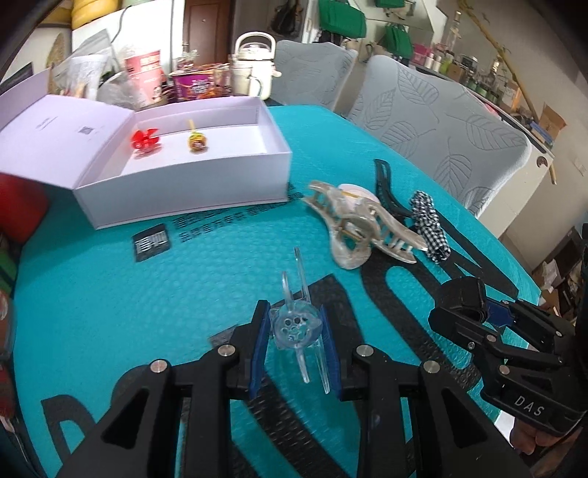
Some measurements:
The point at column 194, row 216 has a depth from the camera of 8.2in.
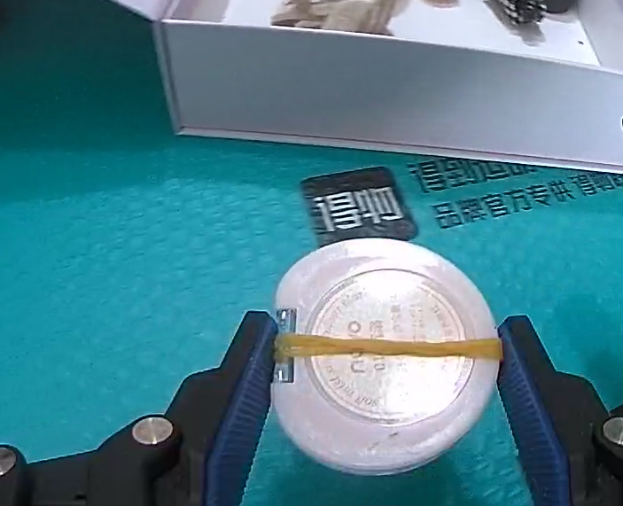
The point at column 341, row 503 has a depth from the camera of 6.0in.
